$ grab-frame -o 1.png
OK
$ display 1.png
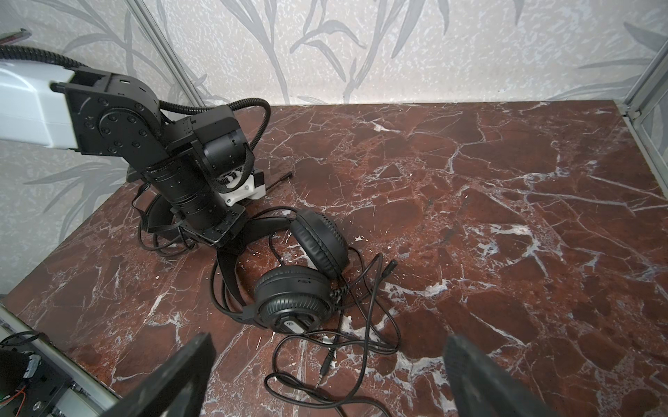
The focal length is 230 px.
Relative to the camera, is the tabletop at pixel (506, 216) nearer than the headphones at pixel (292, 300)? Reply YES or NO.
NO.
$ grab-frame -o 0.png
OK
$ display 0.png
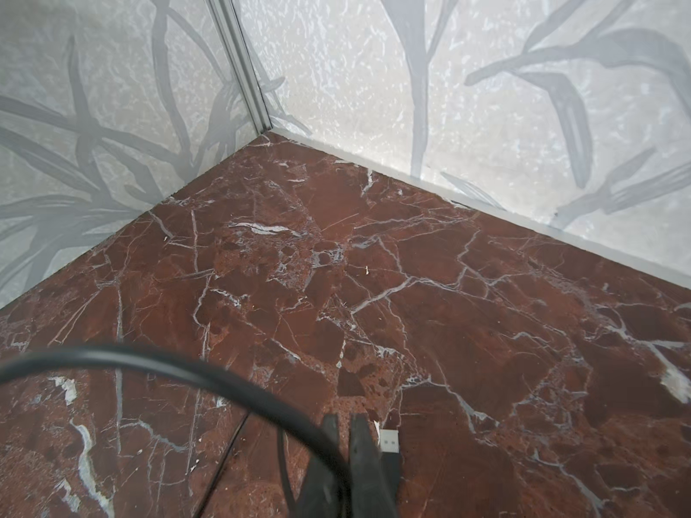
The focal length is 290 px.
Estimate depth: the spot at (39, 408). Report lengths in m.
0.307 metres.
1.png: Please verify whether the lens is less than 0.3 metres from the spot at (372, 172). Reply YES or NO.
NO.
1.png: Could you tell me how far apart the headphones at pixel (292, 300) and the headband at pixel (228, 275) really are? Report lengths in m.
0.171 metres.
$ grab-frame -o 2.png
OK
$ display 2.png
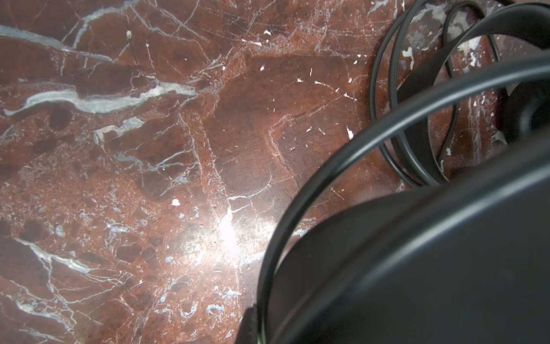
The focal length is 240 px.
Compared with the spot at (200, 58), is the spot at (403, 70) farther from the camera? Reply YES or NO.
YES.
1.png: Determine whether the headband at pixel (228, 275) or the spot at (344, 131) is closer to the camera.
The headband at pixel (228, 275).
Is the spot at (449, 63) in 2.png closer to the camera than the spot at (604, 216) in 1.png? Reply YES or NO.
YES.
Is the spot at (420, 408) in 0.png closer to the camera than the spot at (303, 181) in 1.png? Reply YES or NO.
YES.
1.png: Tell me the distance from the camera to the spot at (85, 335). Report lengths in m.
0.404 metres.
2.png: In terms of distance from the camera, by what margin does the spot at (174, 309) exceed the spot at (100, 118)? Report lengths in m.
0.033 metres.
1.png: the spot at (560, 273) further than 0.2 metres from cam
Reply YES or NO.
YES.
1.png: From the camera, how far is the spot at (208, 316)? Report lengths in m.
0.375 metres.
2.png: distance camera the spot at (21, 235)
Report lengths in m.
0.170 metres.
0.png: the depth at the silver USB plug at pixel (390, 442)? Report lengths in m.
0.243 metres.
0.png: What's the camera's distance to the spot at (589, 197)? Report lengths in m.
0.333 metres.
